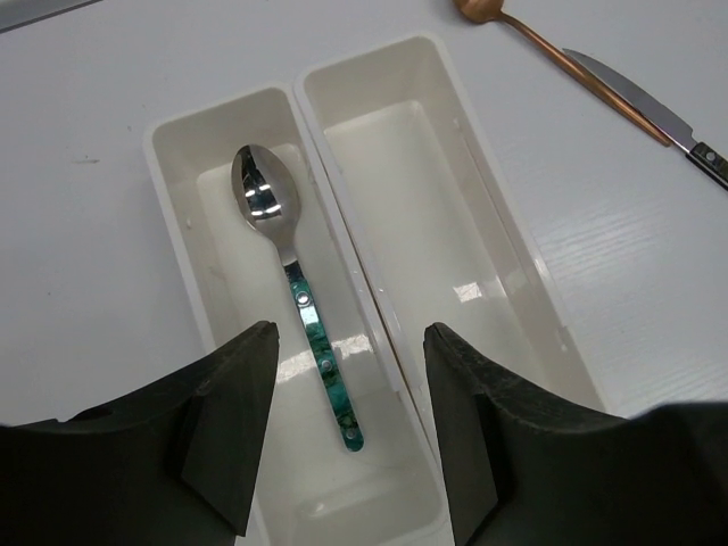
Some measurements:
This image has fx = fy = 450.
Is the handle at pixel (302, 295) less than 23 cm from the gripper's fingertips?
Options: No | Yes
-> Yes
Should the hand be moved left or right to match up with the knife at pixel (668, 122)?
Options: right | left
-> right
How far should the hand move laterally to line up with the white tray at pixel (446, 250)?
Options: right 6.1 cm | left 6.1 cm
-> right 6.1 cm
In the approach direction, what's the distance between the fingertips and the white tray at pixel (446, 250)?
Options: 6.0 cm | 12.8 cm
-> 12.8 cm
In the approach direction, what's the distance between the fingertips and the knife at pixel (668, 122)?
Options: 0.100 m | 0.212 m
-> 0.212 m
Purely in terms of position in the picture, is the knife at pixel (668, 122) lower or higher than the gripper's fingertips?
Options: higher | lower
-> higher
